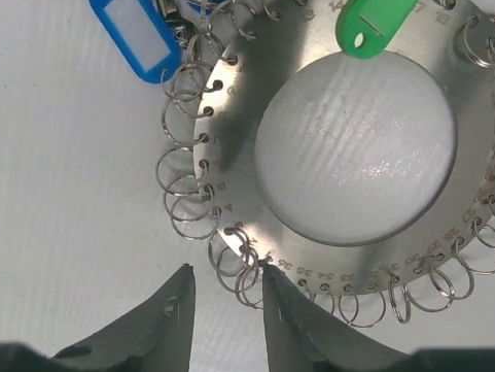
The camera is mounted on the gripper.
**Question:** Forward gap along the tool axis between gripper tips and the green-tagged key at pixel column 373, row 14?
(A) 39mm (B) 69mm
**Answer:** B

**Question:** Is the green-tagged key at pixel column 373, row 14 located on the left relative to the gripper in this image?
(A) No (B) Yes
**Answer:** A

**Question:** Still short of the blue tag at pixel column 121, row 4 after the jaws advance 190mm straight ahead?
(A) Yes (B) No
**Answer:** B

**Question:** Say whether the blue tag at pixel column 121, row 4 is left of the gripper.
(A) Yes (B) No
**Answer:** A

